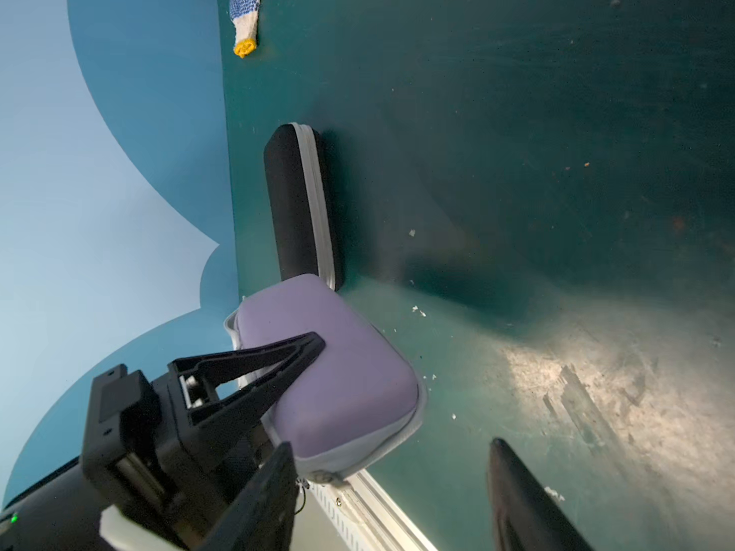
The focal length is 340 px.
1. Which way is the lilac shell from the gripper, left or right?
left
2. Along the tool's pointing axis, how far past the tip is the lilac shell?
approx. 67 mm
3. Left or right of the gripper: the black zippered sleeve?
left
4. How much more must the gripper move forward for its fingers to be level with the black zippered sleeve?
approx. 273 mm
